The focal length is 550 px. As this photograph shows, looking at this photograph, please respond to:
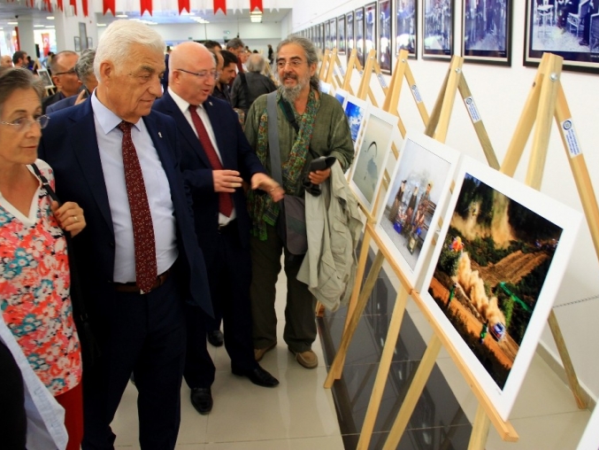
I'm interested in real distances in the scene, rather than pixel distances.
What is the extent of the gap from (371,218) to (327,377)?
3.05ft

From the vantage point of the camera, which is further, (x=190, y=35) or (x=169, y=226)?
(x=190, y=35)

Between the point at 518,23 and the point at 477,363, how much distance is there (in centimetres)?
242

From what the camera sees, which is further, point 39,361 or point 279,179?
point 279,179

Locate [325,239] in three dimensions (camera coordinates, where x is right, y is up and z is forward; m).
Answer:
(0.13, -0.07, 2.79)

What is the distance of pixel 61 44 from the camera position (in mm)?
18096

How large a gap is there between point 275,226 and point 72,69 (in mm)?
2015

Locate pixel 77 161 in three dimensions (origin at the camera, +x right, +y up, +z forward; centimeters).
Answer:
(-72, 20, 176)

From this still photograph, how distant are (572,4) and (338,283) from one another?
67.9 inches

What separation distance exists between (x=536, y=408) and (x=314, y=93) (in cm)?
196

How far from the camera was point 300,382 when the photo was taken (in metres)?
3.05

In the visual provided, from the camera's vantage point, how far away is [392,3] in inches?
239

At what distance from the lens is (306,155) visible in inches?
110

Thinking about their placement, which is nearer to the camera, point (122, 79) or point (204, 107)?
point (122, 79)

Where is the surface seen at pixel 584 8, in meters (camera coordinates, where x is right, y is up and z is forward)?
(1.30, 0.99, 2.52)

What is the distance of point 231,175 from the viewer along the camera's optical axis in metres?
2.42

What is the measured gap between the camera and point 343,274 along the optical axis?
283cm

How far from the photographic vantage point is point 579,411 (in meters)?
2.76

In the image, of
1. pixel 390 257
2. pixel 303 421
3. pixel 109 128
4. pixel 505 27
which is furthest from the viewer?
pixel 505 27

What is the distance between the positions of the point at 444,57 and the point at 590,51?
2.01 meters

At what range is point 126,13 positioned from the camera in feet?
75.3

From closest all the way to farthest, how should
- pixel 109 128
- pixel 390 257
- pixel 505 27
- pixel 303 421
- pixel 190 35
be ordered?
pixel 109 128, pixel 390 257, pixel 303 421, pixel 505 27, pixel 190 35

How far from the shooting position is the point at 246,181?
2.73 meters
